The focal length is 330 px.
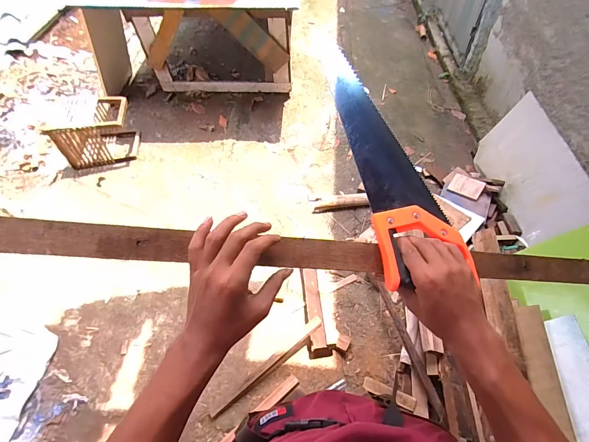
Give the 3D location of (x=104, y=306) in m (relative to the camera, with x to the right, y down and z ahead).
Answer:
(-0.838, 0.383, 1.539)

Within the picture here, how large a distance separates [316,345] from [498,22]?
2.183 metres

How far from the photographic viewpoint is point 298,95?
2.476 metres

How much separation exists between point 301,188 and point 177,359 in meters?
1.621

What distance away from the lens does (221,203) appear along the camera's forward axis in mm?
1866

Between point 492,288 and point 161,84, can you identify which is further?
point 161,84

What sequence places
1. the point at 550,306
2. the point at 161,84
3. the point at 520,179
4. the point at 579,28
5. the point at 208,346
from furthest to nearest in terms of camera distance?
the point at 161,84 > the point at 520,179 > the point at 579,28 > the point at 550,306 > the point at 208,346

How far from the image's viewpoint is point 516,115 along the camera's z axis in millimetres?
1697

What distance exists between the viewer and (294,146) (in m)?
2.140

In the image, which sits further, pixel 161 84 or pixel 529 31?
pixel 161 84

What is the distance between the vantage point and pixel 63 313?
4.963 feet

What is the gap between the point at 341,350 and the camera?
135.9 cm

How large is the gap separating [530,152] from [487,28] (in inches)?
40.30

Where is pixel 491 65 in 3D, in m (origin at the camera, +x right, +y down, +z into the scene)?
(1.280, -1.005, 2.044)

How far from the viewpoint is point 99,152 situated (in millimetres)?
2121

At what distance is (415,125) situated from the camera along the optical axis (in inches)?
84.72

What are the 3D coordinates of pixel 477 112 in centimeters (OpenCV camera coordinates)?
(122.1, -72.3, 211.1)

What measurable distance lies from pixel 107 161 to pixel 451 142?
7.043ft

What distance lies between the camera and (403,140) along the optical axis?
206.5cm

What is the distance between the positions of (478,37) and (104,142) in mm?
2549

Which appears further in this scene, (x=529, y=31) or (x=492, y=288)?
(x=529, y=31)

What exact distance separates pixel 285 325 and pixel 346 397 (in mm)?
1022

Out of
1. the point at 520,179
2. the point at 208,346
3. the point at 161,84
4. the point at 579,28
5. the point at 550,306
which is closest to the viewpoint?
the point at 208,346
